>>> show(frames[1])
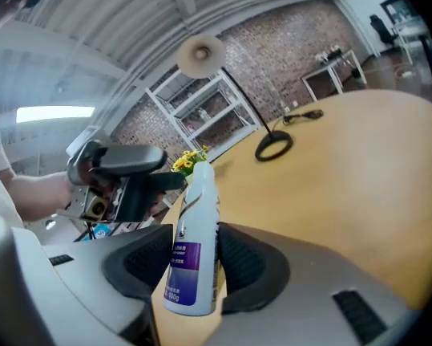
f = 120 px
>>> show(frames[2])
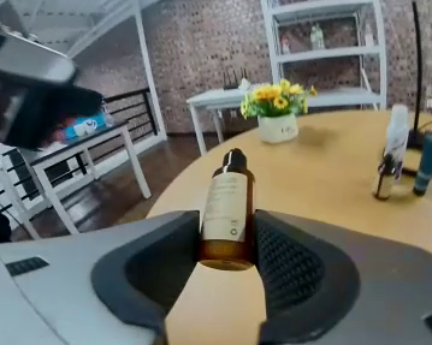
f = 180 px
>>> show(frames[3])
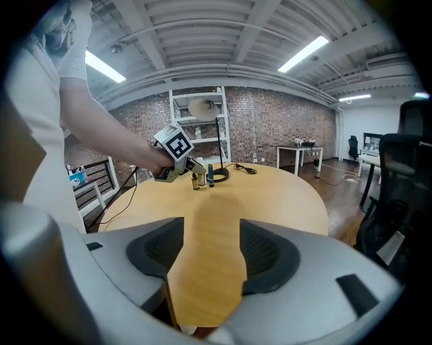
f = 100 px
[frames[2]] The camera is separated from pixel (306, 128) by 58.9 centimeters.
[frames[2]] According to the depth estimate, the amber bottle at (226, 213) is 10.6 centimeters from the camera.
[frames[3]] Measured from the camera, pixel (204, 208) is 33.4 centimeters away.
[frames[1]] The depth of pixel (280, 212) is 22.1 centimeters.
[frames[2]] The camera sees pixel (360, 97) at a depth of 124.6 centimeters.
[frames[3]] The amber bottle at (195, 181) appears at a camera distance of 46.7 centimeters.
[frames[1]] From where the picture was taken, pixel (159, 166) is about 11.4 centimeters away.
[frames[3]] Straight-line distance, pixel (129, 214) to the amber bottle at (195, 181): 31.0 centimeters.
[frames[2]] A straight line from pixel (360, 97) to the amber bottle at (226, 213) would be 183.3 centimeters long.
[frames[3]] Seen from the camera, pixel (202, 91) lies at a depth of 214.9 centimeters.
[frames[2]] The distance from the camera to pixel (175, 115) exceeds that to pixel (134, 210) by 144.0 centimeters.
